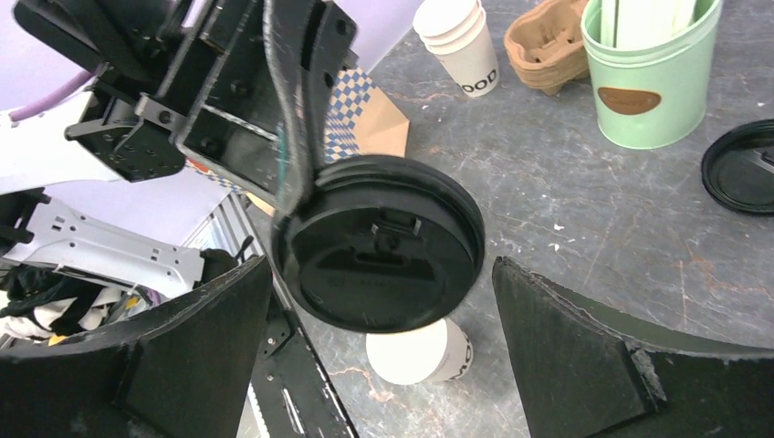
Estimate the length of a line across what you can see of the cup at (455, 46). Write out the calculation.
Actual size ≈ 7.5 cm
Opposite edges: (437, 58), (487, 27)
Apparent size = √((487 − 437)² + (58 − 27)²) = 59 px
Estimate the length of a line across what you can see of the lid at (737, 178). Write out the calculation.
Actual size ≈ 8.4 cm
Opposite edges: (737, 127), (737, 212)
Apparent size = 212 − 127 = 85 px
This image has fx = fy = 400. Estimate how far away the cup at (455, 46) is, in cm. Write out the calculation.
Distance from the camera = focal length × actual size ÷ apparent size = 400 × 7.5 ÷ 59 = 50.8 cm
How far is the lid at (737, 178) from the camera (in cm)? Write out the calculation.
Distance from the camera = focal length × actual size ÷ apparent size = 400 × 8.4 ÷ 85 = 39.5 cm
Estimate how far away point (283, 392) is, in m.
0.566
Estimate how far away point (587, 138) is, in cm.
49.2
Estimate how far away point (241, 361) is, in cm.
11.8
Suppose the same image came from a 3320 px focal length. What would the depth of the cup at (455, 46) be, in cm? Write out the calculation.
Distance from the camera = focal length × actual size ÷ apparent size = 3320 × 7.5 ÷ 59 = 422.0 cm
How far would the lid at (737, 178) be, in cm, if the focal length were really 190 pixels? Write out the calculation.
Distance from the camera = focal length × actual size ÷ apparent size = 190 × 8.4 ÷ 85 = 18.8 cm
